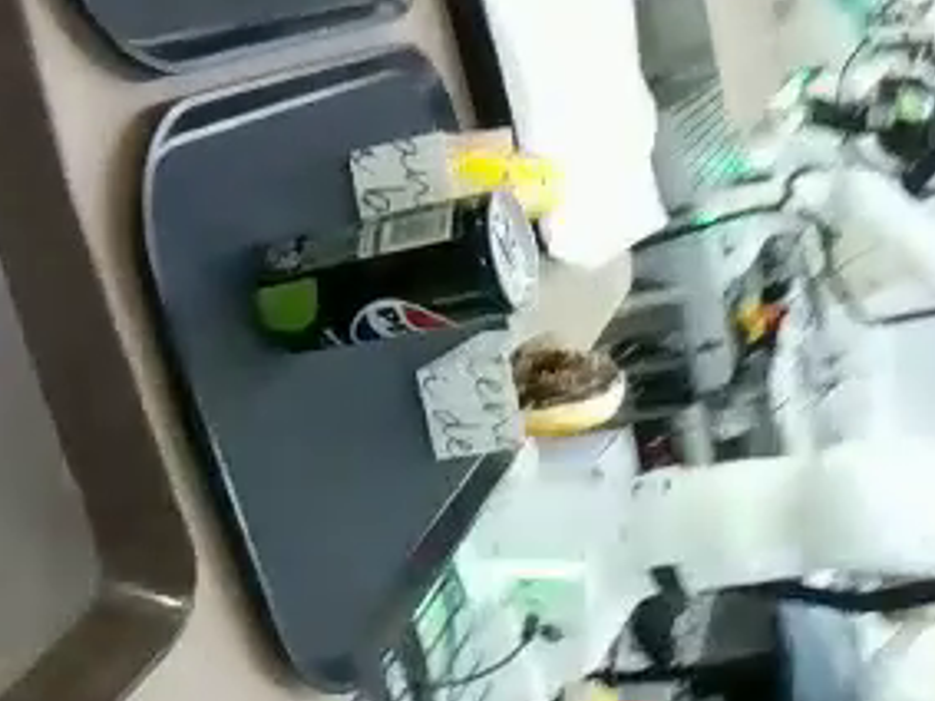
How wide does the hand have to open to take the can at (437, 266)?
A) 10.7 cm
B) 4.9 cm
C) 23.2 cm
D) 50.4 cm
B
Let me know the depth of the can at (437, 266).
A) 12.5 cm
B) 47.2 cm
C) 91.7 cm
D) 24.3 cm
B
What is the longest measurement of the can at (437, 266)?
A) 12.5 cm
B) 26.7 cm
A
